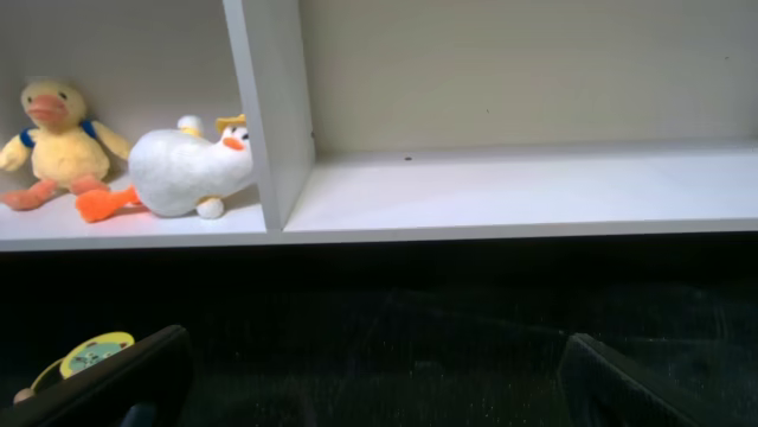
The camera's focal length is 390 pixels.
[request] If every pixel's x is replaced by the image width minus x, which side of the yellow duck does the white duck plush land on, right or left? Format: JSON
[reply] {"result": "left"}
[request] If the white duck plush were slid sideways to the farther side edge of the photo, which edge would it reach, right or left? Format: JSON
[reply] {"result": "right"}
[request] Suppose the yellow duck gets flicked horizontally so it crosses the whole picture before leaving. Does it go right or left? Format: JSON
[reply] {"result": "right"}
